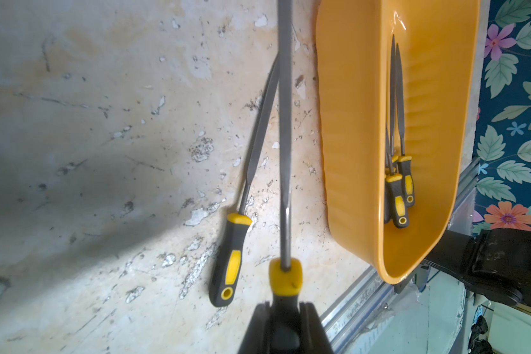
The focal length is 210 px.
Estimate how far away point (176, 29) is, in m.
0.116
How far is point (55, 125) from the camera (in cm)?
9.5
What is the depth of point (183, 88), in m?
0.122
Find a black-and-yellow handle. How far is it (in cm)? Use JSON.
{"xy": [222, 287], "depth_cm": 14.3}
